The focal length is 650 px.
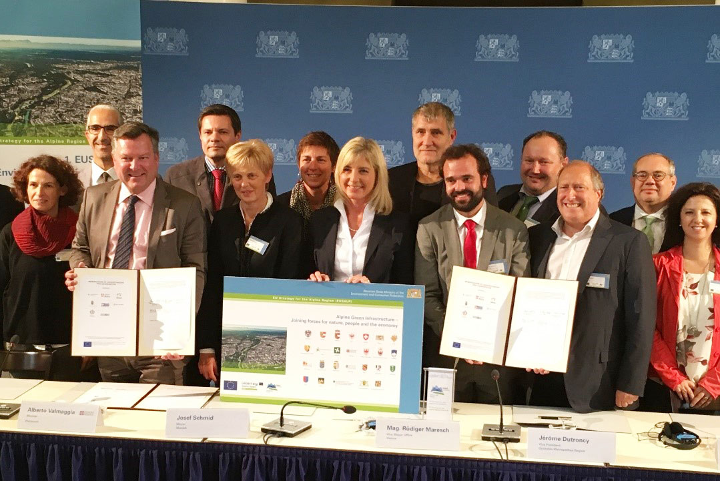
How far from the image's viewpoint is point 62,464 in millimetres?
2674

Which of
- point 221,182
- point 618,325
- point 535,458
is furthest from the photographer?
point 221,182

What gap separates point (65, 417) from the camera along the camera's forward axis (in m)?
2.66

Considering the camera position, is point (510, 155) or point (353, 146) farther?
point (510, 155)

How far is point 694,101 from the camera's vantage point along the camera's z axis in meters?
4.42

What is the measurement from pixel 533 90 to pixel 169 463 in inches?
132

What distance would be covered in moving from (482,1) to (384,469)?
3644mm

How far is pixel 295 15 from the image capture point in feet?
15.3

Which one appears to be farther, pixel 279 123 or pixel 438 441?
pixel 279 123

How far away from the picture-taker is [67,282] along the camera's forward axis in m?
3.18

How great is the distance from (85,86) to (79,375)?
215 centimetres

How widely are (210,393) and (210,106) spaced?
2.09 m

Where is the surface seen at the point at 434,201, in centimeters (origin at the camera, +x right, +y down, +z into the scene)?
(45, -24, 397)

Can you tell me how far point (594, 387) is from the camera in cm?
304

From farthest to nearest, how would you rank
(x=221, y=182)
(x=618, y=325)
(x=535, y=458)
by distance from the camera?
(x=221, y=182) > (x=618, y=325) > (x=535, y=458)

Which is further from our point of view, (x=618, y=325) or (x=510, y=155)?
(x=510, y=155)

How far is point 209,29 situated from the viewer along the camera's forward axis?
4684 mm

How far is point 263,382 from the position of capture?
114 inches

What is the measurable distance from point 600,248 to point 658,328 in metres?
0.68

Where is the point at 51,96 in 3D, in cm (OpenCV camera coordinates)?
(-224, -105, 475)

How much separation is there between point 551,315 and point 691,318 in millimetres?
1000

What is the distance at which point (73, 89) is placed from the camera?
15.7ft

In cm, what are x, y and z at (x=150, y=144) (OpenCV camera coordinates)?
(-110, -50, 342)
